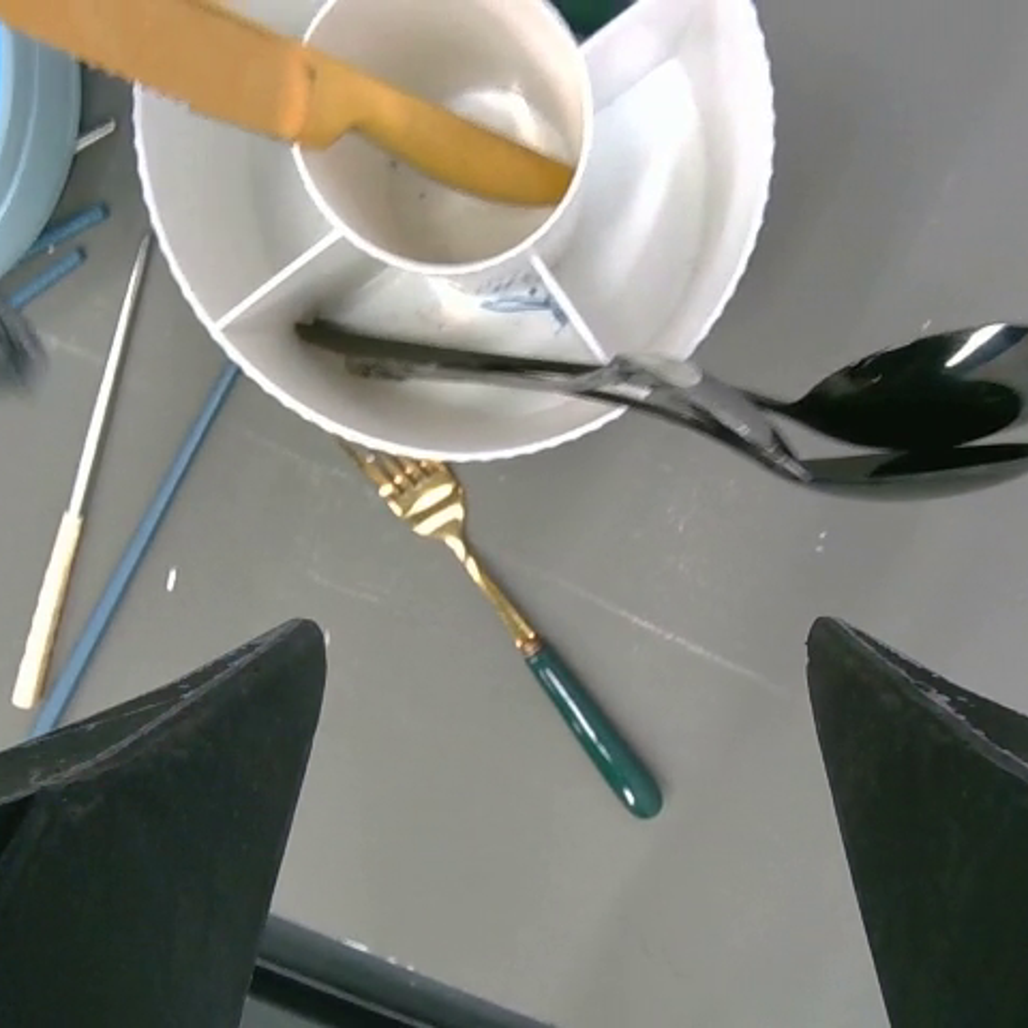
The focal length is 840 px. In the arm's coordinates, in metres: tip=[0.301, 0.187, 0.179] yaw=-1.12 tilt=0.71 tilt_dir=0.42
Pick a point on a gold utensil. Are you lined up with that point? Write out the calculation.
Gold utensil: pixel (249, 76)
Going straight down, the gripper lands at: (559, 503)
Error right in the picture ≈ -0.060 m
Error up in the picture ≈ 0.101 m
Picture right, in the arm's axes = (cos(yaw), sin(yaw)) = (cos(-1.12), sin(-1.12)) = (0.436, -0.900)
Picture up, in the arm's axes = (-sin(yaw), cos(yaw)) = (0.900, 0.436)
Move = error right × picture right + error up × picture up = -0.060 × (0.436, -0.900) + 0.101 × (0.900, 0.436) = (0.065, 0.098) m
Goal = tip + move = (0.301, 0.187) + (0.065, 0.098) = (0.366, 0.285) m
Distance to move = √(0.065² + 0.098²) = 0.118 m
Lined up (within 0.02 m)? 0.118 ≥ 0.02, so no
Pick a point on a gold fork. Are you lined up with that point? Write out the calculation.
Gold fork: pixel (425, 493)
Going straight down, the gripper lands at: (559, 503)
Error right in the picture ≈ -0.049 m
Error up in the picture ≈ 0.004 m
Picture right, in the arm's axes = (cos(yaw), sin(yaw)) = (cos(-1.12), sin(-1.12)) = (0.436, -0.900)
Picture up, in the arm's axes = (-sin(yaw), cos(yaw)) = (0.900, 0.436)
Move = error right × picture right + error up × picture up = -0.049 × (0.436, -0.900) + 0.004 × (0.900, 0.436) = (-0.018, 0.046) m
Goal = tip + move = (0.301, 0.187) + (-0.018, 0.046) = (0.283, 0.233) m
Distance to move = √((-0.018)² + 0.046²) = 0.049 m
Lined up (within 0.02 m)? 0.049 ≥ 0.02, so no
